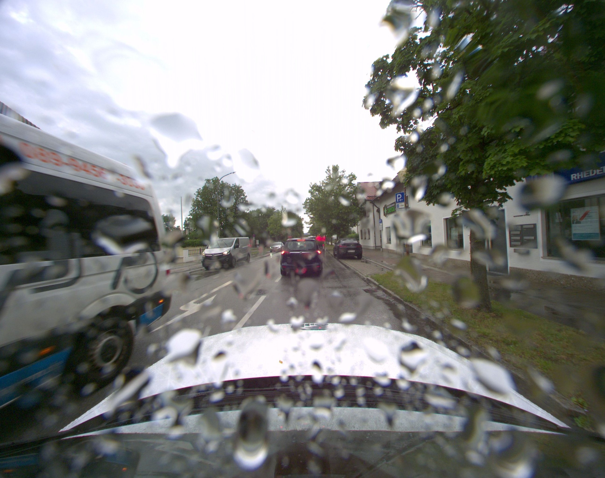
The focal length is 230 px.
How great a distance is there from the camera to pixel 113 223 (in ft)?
8.60

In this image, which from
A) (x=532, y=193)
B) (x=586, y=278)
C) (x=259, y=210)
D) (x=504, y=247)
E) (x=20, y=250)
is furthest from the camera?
(x=259, y=210)

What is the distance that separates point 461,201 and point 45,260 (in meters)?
6.65

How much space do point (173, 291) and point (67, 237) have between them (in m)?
1.74

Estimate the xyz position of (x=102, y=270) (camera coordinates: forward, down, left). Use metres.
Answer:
(2.38, 0.34, 2.15)

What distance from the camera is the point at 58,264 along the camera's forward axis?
2018mm

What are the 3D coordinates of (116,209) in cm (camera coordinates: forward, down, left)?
(290, -36, 243)

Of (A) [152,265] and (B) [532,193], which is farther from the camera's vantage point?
(B) [532,193]

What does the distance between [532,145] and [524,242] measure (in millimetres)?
6356

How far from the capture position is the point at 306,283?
7930 mm

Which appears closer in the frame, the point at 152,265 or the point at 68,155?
the point at 68,155

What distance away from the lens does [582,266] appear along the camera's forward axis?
575 cm

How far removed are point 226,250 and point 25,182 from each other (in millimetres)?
12635

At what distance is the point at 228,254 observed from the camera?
14211 millimetres

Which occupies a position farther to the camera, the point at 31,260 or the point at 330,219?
the point at 330,219

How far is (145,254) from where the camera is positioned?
306 centimetres

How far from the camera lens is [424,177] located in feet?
18.1

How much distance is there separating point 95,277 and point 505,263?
1118cm

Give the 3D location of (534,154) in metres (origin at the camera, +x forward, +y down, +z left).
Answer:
(3.21, -1.16, -3.23)

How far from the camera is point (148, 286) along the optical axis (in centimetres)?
305

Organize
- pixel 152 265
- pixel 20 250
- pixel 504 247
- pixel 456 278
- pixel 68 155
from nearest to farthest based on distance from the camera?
1. pixel 20 250
2. pixel 68 155
3. pixel 152 265
4. pixel 504 247
5. pixel 456 278

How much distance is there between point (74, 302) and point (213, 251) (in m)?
12.7

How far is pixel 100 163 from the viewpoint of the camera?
2.62 metres
